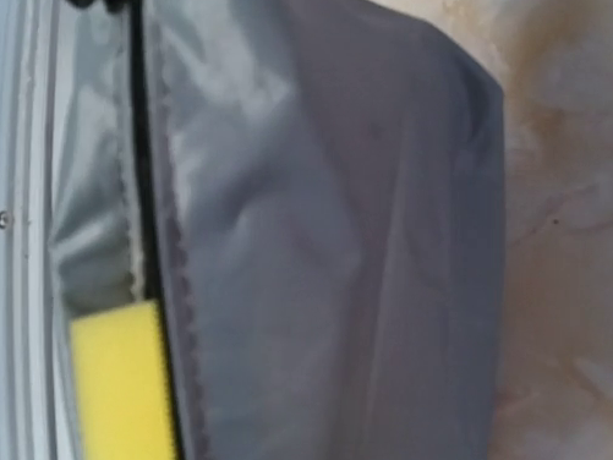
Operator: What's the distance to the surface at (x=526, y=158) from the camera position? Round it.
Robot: About 0.20 m
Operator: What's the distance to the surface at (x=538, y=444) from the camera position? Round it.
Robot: About 0.19 m
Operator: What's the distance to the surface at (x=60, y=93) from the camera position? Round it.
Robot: About 0.32 m
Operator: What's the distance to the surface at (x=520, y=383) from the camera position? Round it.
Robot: About 0.19 m
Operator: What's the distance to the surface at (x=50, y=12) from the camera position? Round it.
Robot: About 0.34 m
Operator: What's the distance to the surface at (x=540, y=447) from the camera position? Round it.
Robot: About 0.19 m
